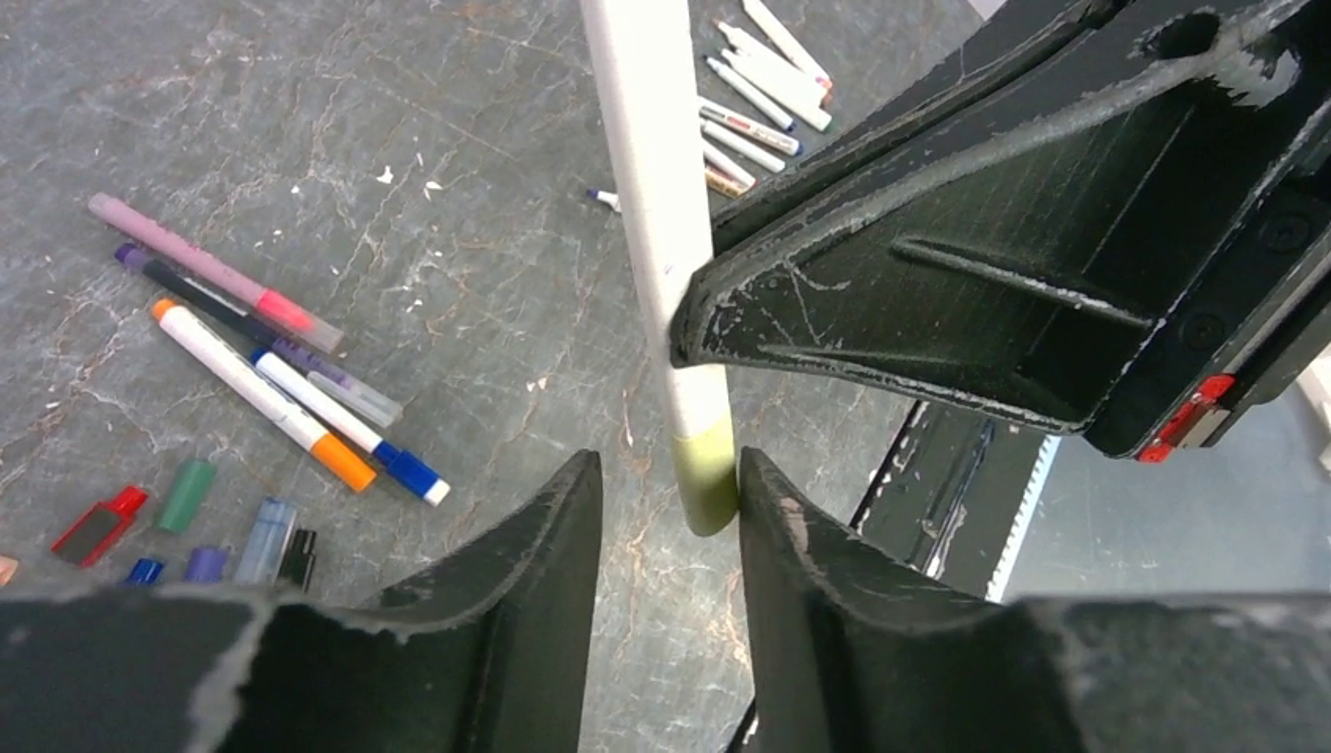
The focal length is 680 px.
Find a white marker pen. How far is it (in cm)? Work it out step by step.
Location: (760, 101)
Edge pixels: (707, 57), (793, 128)
Span in pixels = sqrt((793 - 707)^2 + (128 - 57)^2) = 112 px
True span: about 8.3 cm
Depth = focal length * true span / span in pixels = 680 * 8.3 / 112 = 50.4 cm
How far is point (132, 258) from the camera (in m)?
0.30
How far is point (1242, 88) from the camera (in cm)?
9.7
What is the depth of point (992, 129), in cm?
9.7
